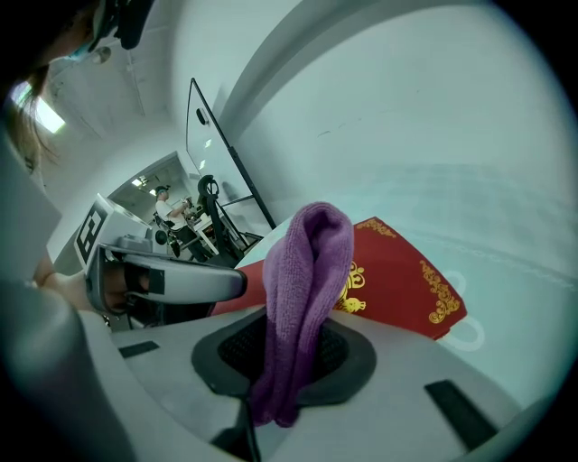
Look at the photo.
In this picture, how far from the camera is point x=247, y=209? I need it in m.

1.925 m.

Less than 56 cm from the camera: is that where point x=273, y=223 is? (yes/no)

No.

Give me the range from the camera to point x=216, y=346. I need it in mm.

44 mm.

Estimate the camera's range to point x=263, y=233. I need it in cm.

203.0 cm.

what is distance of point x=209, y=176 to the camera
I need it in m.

0.876 m.

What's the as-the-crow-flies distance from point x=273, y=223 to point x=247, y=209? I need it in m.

1.186 m.

